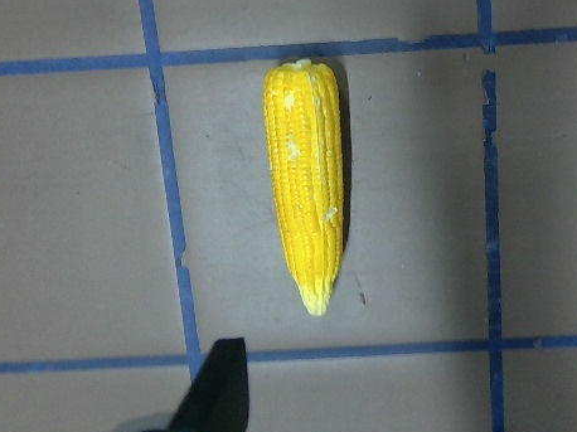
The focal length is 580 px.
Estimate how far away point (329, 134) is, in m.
0.388
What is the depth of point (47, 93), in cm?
42.3
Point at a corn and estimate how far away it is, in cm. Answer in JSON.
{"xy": [302, 119], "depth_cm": 37.7}
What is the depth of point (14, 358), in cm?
46.8
